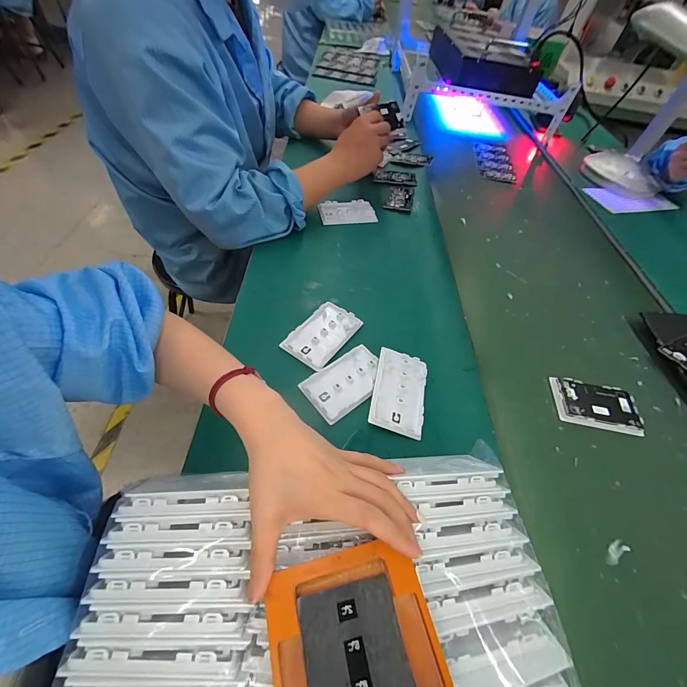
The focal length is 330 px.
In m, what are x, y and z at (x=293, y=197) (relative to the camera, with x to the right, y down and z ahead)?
(-0.078, -0.227, 0.507)

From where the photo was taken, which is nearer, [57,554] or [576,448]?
[57,554]

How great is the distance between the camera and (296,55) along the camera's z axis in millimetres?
1139

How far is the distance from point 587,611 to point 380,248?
20.22 inches

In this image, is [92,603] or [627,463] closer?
[92,603]

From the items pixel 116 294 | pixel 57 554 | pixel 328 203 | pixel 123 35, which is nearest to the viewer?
pixel 57 554

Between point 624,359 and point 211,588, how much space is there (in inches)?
22.11

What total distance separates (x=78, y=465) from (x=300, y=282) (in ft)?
1.11

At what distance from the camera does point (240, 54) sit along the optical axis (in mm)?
443

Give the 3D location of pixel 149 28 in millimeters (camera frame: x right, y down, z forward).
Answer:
(-206, -335, 346)

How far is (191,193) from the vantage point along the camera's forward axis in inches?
17.85

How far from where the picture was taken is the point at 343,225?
593mm

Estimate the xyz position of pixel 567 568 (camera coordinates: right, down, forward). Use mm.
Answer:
(213, 214, 310)

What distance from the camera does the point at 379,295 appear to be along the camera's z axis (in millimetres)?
491

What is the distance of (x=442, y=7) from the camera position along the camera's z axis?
4.154ft

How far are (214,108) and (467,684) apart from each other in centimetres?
63.4

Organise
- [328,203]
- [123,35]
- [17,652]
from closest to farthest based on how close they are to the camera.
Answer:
[17,652], [123,35], [328,203]

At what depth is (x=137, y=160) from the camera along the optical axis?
492 mm

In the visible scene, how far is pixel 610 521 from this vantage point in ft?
1.10

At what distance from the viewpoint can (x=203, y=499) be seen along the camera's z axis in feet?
0.87

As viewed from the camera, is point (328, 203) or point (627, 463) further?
point (328, 203)

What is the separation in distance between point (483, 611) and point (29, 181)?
1990 mm

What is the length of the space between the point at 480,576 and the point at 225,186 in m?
0.53
